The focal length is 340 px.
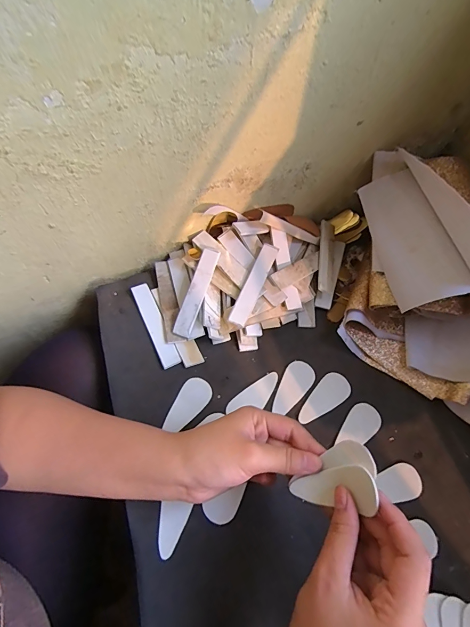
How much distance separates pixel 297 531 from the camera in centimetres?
31.3

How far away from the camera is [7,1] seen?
194 millimetres

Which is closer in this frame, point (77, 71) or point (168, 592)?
point (77, 71)

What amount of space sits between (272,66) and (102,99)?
0.443 feet

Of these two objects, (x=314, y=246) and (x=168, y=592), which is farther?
(x=314, y=246)

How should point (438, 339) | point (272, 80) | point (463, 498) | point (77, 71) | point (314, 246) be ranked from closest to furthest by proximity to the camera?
point (77, 71), point (272, 80), point (463, 498), point (438, 339), point (314, 246)

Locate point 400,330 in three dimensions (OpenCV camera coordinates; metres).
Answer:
(0.195, 0.020, 0.401)

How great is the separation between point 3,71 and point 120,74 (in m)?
0.073

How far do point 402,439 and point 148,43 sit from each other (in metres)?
0.410

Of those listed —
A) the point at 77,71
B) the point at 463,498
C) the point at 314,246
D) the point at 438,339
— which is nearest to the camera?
the point at 77,71

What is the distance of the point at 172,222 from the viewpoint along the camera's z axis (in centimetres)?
38.9

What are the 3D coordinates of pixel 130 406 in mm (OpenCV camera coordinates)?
(-107, 95, 349)

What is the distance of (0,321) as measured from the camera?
1.455ft

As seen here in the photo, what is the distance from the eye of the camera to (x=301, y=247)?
439 millimetres

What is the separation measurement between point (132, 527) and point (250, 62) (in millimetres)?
400

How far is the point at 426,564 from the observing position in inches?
7.66

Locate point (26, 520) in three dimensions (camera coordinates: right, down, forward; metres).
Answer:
(-0.222, 0.221, 0.364)

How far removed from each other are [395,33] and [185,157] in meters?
0.202

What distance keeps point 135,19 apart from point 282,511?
15.79 inches

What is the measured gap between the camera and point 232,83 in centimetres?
27.3

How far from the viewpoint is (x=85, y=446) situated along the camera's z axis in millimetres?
279

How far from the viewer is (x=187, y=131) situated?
0.976ft

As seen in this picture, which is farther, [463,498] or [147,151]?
[463,498]
